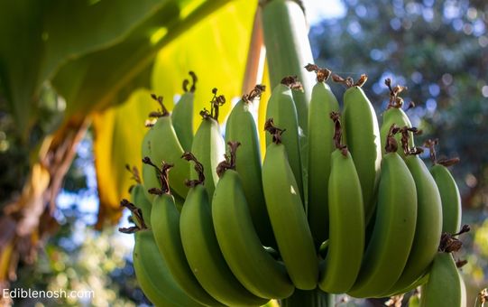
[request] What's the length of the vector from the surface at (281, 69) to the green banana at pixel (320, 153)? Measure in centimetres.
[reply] Straight line: 15.6 cm.
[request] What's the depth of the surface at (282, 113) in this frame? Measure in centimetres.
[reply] It's 85.4 cm away.
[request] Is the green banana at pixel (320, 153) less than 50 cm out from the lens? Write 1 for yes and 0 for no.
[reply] 0
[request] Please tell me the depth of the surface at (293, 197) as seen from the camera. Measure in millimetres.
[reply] 781 mm, roughly.
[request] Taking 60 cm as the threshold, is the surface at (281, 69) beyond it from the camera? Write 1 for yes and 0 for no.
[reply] 1
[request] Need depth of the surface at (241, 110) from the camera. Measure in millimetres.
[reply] Around 860 mm.
